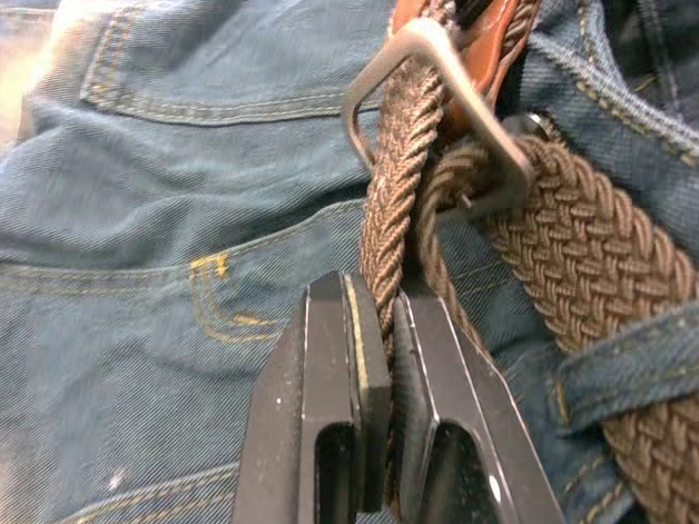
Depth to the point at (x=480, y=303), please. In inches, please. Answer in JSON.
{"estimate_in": 4.6}
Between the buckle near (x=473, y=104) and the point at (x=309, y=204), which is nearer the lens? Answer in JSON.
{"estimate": "buckle near (x=473, y=104)"}
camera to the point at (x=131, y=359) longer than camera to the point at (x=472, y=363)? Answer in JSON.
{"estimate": true}
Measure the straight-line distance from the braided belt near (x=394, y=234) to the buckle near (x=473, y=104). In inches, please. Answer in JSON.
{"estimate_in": 1.0}
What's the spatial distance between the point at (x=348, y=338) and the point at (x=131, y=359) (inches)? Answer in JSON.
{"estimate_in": 4.8}
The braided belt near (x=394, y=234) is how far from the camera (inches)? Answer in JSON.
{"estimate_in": 3.0}
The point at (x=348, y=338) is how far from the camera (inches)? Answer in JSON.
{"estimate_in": 2.6}
